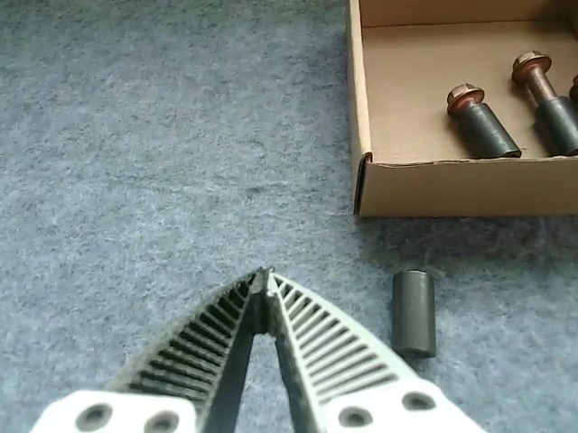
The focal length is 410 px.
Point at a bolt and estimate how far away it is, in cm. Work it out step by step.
Location: (530, 67)
Endpoints: (528, 51), (536, 102)
Apparent size = sqrt((536 - 528)^2 + (102 - 51)^2) = 52 px
Actual size: about 3.0 cm
Depth = focal length * actual size / apparent size = 410 * 3.0 / 52 = 23.7 cm
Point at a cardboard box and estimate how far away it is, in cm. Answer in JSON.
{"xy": [414, 49], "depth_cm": 26.7}
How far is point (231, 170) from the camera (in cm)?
23.7
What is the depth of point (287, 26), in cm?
29.6
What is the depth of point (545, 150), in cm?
21.9
